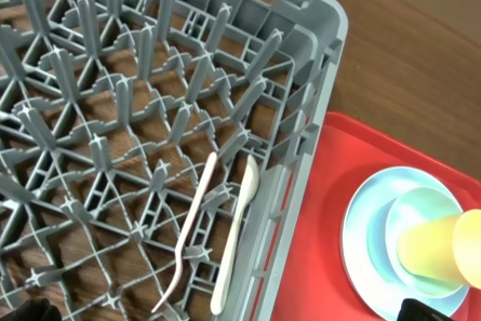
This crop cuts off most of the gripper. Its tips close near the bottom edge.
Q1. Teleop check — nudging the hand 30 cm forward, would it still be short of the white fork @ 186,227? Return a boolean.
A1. False

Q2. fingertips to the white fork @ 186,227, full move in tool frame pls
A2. Left 3.9 cm; down 10.1 cm; forward 21.1 cm

